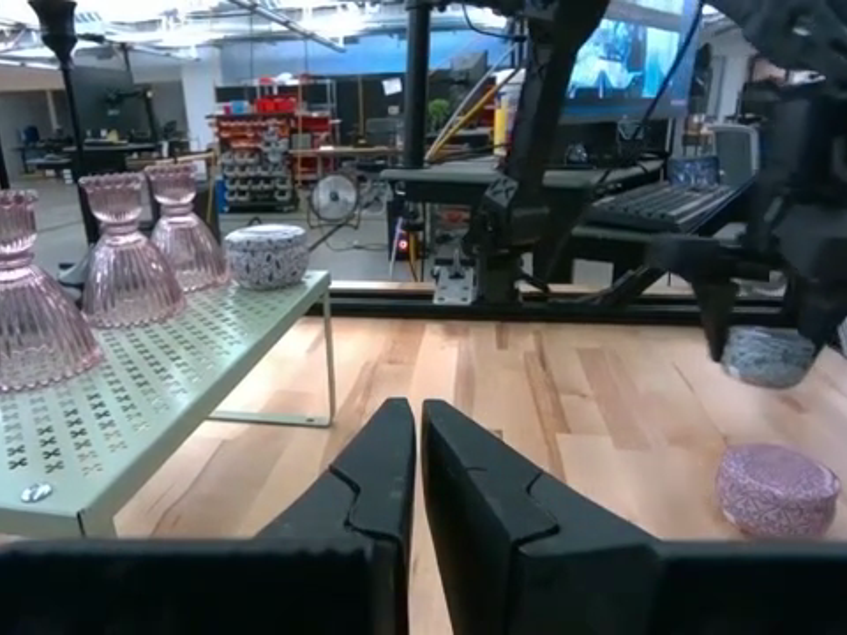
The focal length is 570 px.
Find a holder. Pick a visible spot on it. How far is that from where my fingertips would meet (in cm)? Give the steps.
Where the fingertips would meet: at (418, 422), depth ≈ 11.0 cm
Holder: at (770, 353), depth ≈ 47.0 cm
Forward = object depth - fingertip depth = 47.0 - 11.0 = 36.0 cm
Right of the fingertips ≈ 32.7 cm
Down from the fingertips ≈ 0.6 cm
Total distance = √(forward² + right² + down²) = √(36.0² + 32.7² + 0.6²) = 48.6 cm
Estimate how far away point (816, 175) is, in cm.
40.7
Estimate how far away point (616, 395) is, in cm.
55.6
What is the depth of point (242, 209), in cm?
415.6
